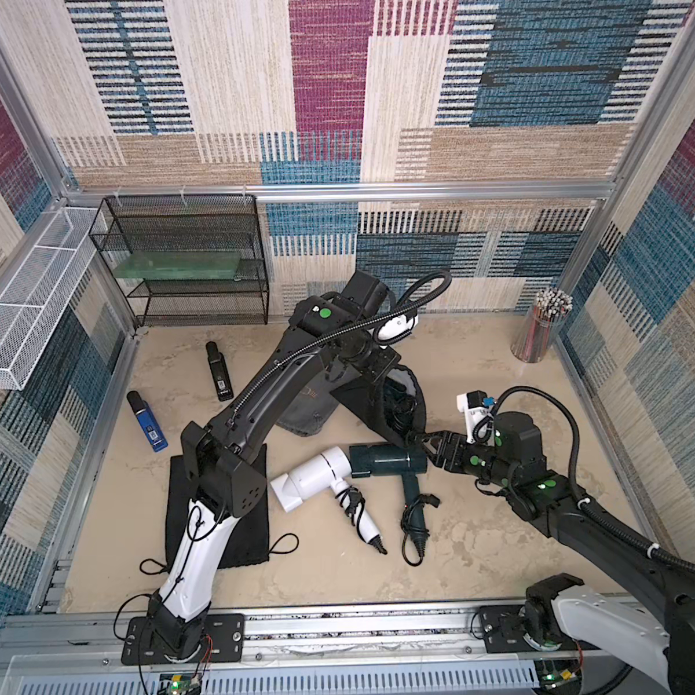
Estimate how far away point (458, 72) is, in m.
0.791
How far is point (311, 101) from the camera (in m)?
0.826
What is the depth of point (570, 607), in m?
0.618
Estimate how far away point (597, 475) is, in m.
0.946
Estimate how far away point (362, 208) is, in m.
1.020
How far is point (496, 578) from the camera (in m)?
0.810
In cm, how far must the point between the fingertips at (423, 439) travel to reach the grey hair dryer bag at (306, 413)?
29.8
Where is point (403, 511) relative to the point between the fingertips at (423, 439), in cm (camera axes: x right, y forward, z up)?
-3.5, 1.9, -14.4
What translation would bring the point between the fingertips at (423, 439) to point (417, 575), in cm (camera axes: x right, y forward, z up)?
-1.7, -3.0, -24.6
